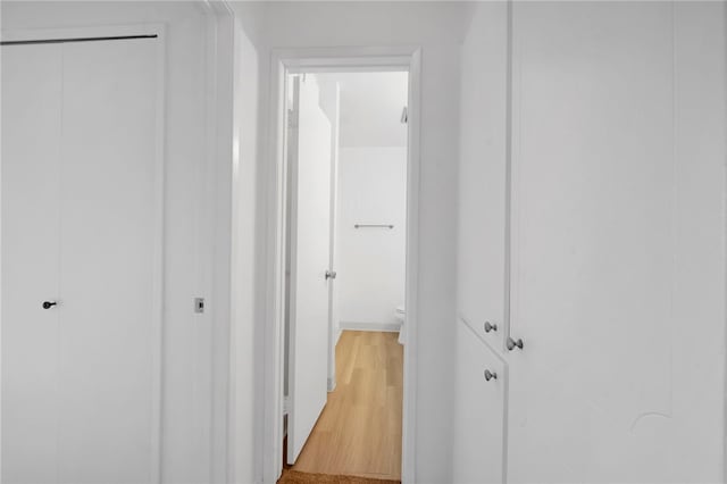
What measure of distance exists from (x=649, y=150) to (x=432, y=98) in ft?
4.14

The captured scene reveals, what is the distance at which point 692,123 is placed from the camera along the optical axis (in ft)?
1.35

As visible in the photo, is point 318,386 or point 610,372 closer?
point 610,372

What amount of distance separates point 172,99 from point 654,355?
1.64 metres

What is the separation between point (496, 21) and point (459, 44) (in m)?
0.60

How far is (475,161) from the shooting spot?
1.29 m

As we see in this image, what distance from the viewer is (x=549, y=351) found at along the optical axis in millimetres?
727

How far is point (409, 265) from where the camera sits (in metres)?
1.63

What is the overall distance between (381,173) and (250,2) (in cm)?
300

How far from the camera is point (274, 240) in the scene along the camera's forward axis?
5.42 feet

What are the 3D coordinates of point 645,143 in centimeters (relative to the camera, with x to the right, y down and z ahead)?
(39, -13, 48)

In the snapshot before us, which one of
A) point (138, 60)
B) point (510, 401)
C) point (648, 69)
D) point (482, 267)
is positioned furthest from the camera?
point (138, 60)

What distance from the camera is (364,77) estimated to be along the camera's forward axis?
304cm

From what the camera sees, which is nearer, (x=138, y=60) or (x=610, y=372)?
(x=610, y=372)

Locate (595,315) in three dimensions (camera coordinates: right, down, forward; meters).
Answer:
(0.38, 0.12, 0.58)

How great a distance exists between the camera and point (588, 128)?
0.60 m

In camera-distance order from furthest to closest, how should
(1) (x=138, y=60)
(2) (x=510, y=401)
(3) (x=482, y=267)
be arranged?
1. (1) (x=138, y=60)
2. (3) (x=482, y=267)
3. (2) (x=510, y=401)

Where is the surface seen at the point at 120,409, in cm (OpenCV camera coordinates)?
(-99, 68, 143)

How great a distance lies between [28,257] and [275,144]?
3.44ft

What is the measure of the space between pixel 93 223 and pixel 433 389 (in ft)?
5.23

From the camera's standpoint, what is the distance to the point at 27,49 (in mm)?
1331

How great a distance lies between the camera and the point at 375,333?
170 inches

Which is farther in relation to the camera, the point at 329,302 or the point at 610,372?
the point at 329,302
